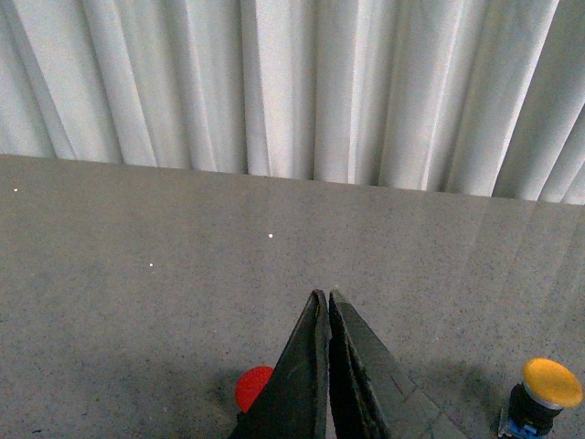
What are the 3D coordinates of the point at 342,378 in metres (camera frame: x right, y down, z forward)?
(0.011, 0.033, 0.078)

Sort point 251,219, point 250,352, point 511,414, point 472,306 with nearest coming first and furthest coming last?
point 511,414 < point 250,352 < point 472,306 < point 251,219

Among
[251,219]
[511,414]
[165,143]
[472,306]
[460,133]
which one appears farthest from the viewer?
[165,143]

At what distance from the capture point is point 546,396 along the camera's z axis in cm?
26.0

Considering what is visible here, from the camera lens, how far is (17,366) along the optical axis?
0.359m

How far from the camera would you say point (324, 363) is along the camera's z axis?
7.2 centimetres

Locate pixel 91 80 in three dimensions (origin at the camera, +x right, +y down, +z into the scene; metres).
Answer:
(-0.381, -0.275, 0.687)

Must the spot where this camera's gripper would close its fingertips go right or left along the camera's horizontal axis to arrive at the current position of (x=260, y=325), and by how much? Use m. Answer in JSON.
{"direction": "left", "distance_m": 0.044}

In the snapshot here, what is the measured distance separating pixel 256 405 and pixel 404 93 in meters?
0.641

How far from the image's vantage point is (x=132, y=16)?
1.982 feet

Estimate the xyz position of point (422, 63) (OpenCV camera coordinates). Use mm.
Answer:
(208, -257, 578)

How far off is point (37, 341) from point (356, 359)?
1.427 feet

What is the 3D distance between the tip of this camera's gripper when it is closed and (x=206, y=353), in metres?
0.311

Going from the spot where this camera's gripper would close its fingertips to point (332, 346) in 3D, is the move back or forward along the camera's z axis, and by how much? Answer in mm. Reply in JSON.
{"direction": "back", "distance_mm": 20}

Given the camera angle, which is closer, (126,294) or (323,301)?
(323,301)

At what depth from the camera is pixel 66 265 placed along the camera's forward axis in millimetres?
495

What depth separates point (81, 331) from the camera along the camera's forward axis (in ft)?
1.308

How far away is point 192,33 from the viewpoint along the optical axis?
58.9cm

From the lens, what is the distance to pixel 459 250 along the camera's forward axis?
1.775ft

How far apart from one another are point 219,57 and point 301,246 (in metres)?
0.366

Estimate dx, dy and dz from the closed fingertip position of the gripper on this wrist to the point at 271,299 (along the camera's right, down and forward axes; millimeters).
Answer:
(-35, 70, 344)

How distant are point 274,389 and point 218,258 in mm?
463

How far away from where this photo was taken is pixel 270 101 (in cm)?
64.0

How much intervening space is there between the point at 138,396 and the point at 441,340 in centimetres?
31.0

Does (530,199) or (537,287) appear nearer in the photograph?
(537,287)

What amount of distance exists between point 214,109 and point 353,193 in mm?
307

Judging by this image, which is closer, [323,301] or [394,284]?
[323,301]
